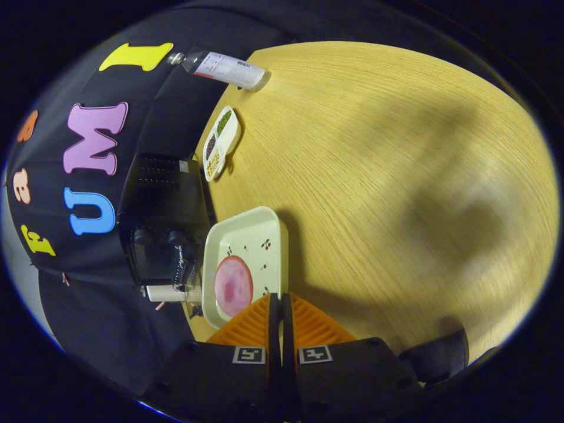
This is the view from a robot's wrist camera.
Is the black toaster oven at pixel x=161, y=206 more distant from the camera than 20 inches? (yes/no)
No.
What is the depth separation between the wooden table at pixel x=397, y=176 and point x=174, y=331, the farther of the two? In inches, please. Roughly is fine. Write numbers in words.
Twenty-four inches.
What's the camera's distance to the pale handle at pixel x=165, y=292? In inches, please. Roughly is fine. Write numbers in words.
Twenty-one inches.
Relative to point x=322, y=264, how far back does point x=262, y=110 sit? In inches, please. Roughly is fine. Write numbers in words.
Four inches.
